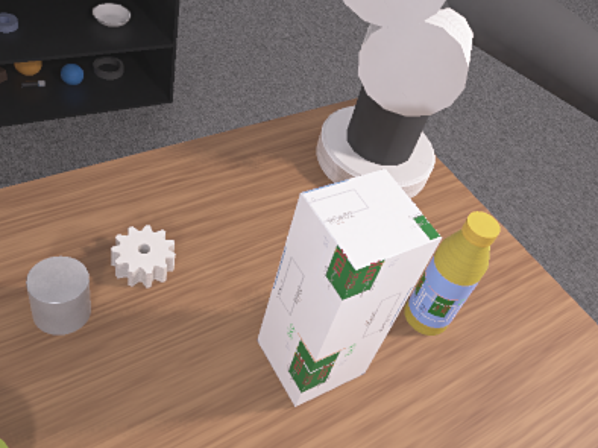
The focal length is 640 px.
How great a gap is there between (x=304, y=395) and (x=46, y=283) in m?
0.234

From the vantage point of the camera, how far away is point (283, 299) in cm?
52.0

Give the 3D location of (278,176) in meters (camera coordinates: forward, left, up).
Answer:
(0.740, 0.023, 0.055)

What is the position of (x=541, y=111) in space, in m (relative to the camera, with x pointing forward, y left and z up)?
(2.551, -0.985, 0.457)

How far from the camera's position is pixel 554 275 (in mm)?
1963

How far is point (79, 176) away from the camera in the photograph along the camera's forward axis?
0.681 m

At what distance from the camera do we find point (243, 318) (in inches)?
23.93

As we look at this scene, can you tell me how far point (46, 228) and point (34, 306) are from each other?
116 millimetres

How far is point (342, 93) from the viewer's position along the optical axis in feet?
7.725

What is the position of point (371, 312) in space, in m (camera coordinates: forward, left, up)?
(0.481, -0.055, -0.066)

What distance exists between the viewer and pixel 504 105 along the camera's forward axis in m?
2.525

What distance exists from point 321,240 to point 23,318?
0.956 ft

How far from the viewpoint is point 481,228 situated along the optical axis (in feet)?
1.774

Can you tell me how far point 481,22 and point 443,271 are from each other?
0.255 metres

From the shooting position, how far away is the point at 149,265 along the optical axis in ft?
1.964

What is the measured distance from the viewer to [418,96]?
0.637 m
